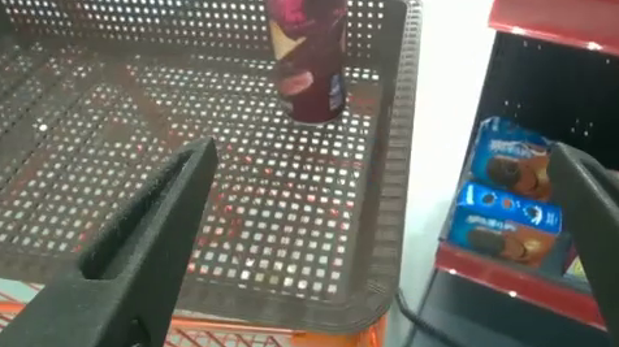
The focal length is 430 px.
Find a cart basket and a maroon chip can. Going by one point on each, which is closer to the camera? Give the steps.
Cart basket: pixel (128, 109), depth ≈ 42.1 cm
Maroon chip can: pixel (307, 25), depth ≈ 32.1 cm
Depths: 32.1 < 42.1
Closer to the camera: maroon chip can
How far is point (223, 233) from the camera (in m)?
0.330
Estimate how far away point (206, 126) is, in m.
0.404
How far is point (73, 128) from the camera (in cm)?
40.5
